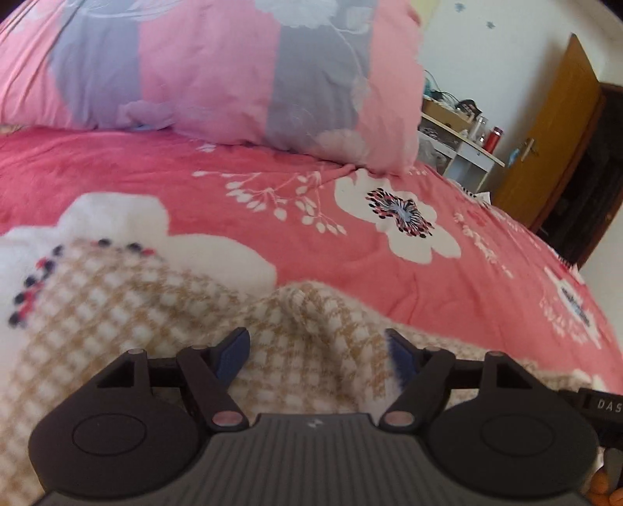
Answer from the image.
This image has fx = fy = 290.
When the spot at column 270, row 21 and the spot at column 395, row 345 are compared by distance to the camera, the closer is the spot at column 395, row 345.
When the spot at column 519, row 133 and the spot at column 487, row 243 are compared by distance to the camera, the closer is the spot at column 487, row 243.
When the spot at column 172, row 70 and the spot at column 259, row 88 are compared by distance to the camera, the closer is the spot at column 172, row 70.
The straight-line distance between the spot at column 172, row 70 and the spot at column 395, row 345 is 36.0cm.
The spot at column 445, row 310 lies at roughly 27.9cm from the camera.
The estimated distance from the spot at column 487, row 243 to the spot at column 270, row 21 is 52.7cm.
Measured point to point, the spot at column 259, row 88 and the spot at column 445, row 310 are 34.2cm apart.
